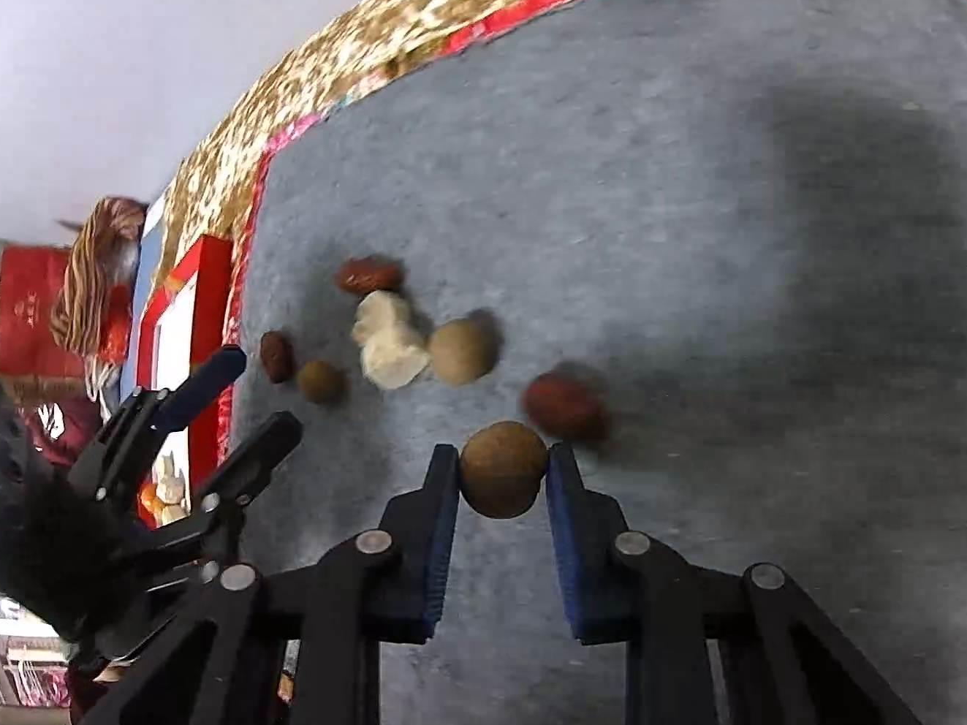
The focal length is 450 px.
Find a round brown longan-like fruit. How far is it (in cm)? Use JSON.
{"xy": [506, 456], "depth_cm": 10.5}
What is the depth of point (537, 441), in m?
0.11
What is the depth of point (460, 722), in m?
0.13
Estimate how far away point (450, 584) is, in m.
0.14
